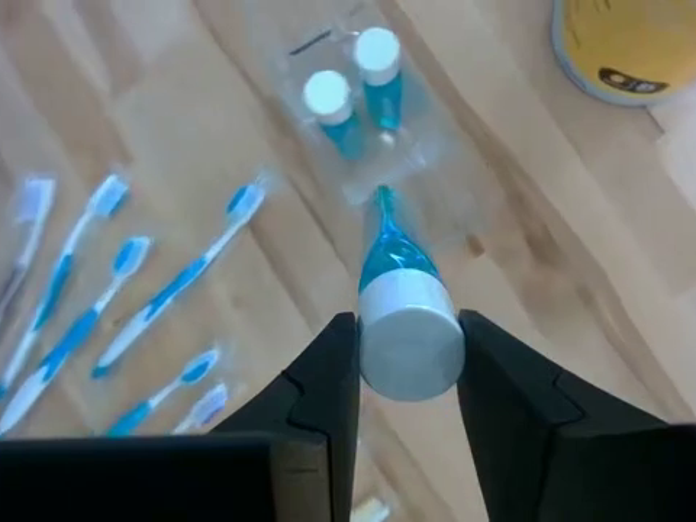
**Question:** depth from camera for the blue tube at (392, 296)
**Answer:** Roughly 100 mm

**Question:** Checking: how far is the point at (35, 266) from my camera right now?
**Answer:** Roughly 351 mm

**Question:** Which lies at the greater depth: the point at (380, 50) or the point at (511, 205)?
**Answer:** The point at (511, 205)

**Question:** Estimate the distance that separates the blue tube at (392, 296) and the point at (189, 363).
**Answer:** Roughly 274 mm

